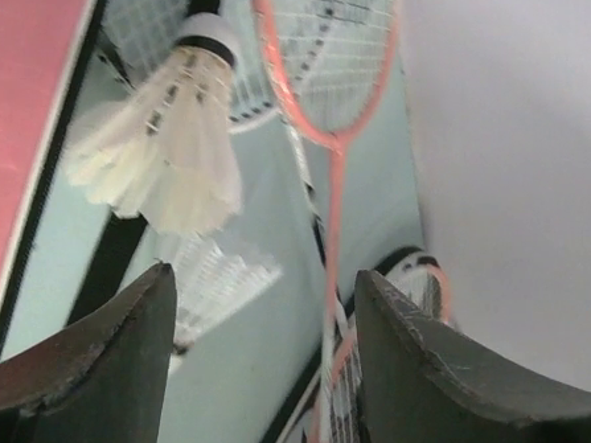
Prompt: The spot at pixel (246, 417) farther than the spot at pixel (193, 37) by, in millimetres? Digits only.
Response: 162

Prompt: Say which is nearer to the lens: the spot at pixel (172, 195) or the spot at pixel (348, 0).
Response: spot at pixel (172, 195)

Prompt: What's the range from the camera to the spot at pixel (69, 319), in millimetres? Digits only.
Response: 234

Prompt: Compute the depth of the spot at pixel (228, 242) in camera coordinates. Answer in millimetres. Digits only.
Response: 314

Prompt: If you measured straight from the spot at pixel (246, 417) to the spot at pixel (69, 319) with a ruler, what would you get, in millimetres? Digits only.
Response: 183

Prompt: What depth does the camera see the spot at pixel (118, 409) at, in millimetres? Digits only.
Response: 94

